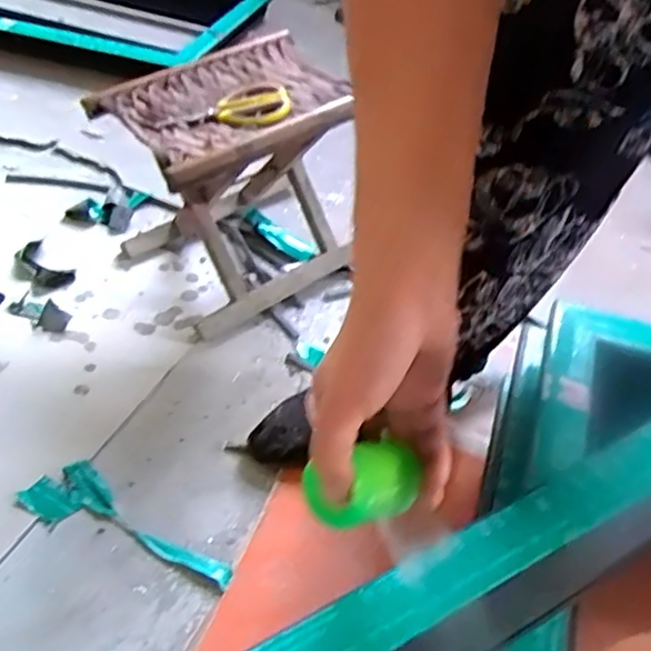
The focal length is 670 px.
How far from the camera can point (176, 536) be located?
730mm

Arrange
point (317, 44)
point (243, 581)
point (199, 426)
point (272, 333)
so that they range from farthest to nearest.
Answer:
1. point (317, 44)
2. point (272, 333)
3. point (199, 426)
4. point (243, 581)

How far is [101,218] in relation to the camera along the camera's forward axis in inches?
43.95

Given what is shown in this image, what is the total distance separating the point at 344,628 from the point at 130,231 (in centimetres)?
82.5

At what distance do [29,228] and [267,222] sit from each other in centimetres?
38.2

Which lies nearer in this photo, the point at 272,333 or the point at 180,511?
the point at 180,511

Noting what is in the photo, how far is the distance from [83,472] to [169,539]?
13.7 cm

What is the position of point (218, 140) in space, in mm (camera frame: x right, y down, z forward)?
(-128, -221, 800)

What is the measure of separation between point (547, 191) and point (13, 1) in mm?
1825

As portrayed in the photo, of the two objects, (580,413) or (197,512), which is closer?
(580,413)

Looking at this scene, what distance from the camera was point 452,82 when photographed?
0.335m

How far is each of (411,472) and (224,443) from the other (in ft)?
1.509

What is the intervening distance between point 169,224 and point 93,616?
0.614m

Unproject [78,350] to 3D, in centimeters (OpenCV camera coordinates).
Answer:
(-33.7, 3.4, 91.3)

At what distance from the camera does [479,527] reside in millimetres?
456

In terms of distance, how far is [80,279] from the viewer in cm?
100.6

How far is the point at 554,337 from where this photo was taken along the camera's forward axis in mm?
685

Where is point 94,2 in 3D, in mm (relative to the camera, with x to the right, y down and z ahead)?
(-661, -926, 1923)

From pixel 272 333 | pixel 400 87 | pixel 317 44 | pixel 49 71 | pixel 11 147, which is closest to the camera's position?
pixel 400 87

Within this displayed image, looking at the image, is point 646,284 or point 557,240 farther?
point 646,284

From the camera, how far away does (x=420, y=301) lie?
34.9 cm

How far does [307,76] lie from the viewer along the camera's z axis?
0.906 metres

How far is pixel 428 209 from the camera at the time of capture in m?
0.343
